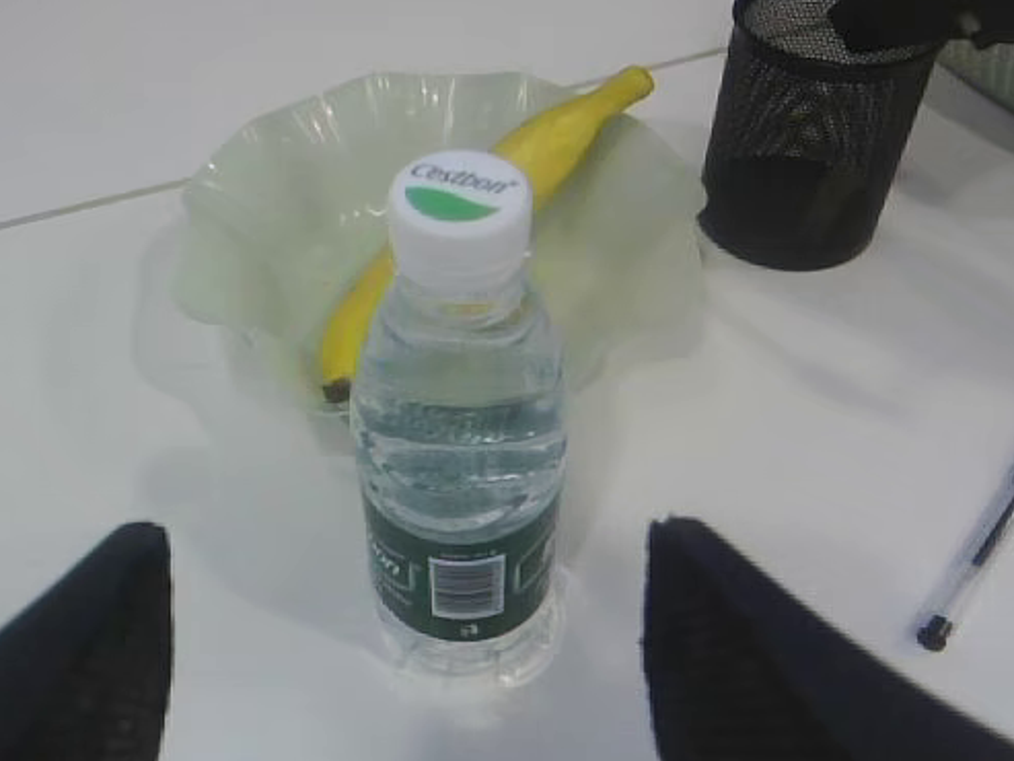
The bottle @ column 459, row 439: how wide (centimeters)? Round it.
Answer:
About 6cm
